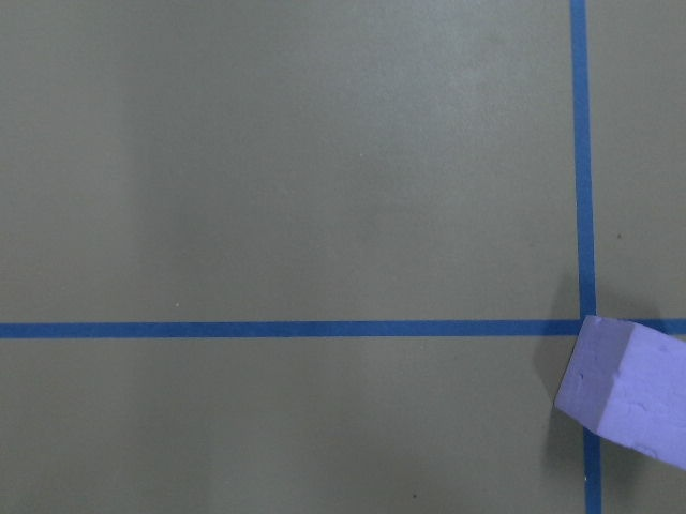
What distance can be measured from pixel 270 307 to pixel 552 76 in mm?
245

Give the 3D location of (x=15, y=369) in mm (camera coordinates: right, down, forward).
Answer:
(-222, 78, 334)

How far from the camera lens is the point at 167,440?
0.326 meters

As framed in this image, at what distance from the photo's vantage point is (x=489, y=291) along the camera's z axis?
1.063 ft

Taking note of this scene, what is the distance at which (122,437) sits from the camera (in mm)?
327

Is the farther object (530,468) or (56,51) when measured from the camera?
(56,51)

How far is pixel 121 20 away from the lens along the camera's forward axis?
35.0 cm

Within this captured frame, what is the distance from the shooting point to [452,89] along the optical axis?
1.100 ft

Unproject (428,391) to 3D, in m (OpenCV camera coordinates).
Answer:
(0.055, 0.088, 0.320)

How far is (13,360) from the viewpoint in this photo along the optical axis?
335 millimetres

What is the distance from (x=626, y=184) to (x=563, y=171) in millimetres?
42

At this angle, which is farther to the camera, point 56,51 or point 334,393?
point 56,51

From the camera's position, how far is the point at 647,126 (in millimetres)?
327

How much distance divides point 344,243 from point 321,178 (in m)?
0.047

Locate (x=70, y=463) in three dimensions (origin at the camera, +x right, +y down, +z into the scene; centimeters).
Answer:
(-18.2, 13.9, 32.8)

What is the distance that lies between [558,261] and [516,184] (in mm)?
58

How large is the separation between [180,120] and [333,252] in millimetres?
141

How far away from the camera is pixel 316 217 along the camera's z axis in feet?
1.092

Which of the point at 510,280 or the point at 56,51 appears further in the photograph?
the point at 56,51

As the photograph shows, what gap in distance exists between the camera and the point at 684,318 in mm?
317

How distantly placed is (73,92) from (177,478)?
27.4cm
